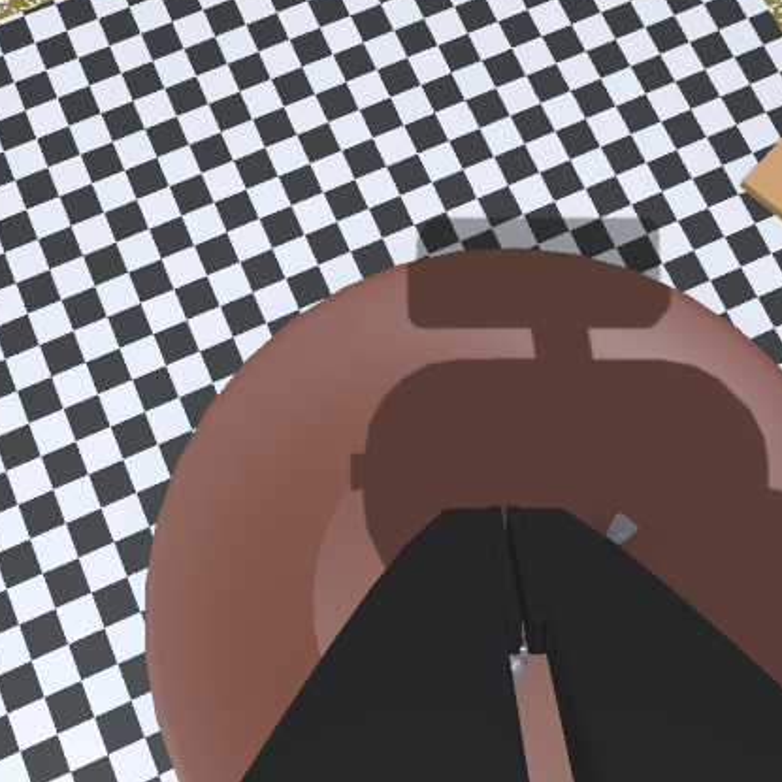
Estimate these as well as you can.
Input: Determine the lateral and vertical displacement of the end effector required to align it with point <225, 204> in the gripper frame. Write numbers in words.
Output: seventy-five millimetres to the left, then forty-three millimetres up
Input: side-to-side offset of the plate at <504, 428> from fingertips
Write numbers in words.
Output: nine millimetres to the right
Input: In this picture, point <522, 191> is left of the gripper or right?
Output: right
